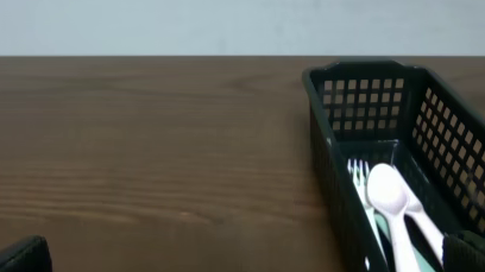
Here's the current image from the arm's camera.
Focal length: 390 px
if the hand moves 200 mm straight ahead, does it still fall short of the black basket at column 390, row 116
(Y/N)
Y.

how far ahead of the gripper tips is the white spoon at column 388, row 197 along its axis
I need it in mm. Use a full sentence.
Moving straight along its axis, the tool tip reaches the level of the white spoon at column 388, row 197 after 185 mm.

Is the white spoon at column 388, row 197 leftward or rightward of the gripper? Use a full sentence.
To bring the tool in line with the white spoon at column 388, row 197, nudge it right.

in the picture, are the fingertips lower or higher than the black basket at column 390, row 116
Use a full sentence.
In the picture, the fingertips appear lower than the black basket at column 390, row 116.

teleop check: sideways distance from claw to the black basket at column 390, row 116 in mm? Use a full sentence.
The lateral move that lines the hand up with the black basket at column 390, row 116 is 139 mm to the right.

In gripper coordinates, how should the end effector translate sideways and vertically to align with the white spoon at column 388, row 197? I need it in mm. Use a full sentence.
In the gripper frame, pointing the fingers straight at the white spoon at column 388, row 197 calls for a shift of 108 mm to the right and 128 mm down.

